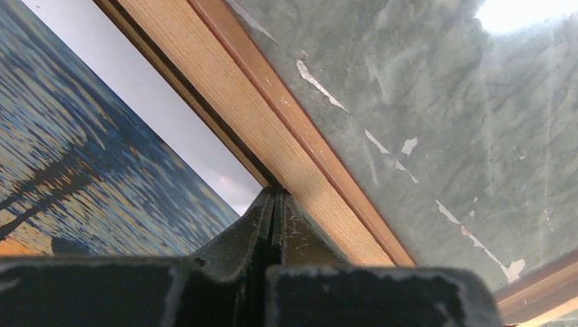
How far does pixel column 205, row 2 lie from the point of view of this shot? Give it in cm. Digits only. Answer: 11.0
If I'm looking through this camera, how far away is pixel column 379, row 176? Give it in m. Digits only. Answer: 0.163
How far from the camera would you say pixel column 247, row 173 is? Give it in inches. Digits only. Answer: 5.7
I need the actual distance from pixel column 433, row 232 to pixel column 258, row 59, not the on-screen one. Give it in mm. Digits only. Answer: 129
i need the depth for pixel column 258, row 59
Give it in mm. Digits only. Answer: 123
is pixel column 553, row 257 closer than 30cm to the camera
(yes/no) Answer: Yes
